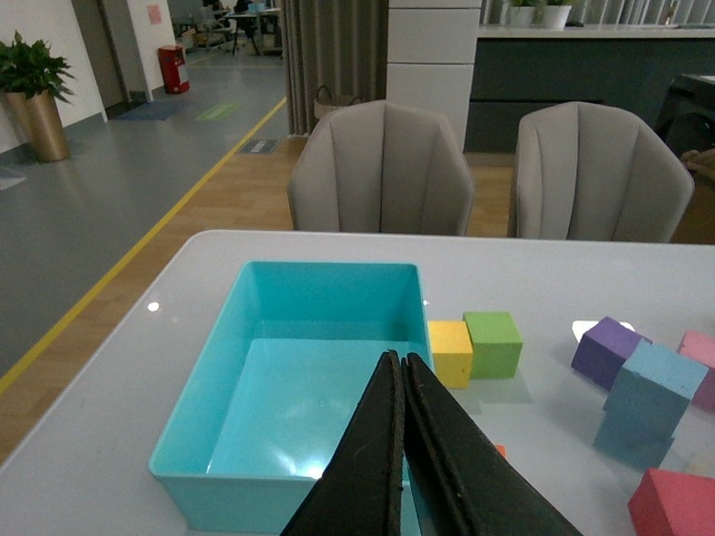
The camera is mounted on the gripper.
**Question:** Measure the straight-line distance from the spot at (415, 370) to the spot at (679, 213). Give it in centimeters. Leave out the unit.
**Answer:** 112.9

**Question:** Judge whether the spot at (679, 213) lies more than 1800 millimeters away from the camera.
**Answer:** No

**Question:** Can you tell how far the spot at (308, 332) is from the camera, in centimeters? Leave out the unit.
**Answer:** 64.2

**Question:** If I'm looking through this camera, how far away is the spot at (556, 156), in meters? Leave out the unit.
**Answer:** 0.971

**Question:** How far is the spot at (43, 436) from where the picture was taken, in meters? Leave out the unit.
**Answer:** 0.500

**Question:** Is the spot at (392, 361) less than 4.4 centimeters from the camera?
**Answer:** No

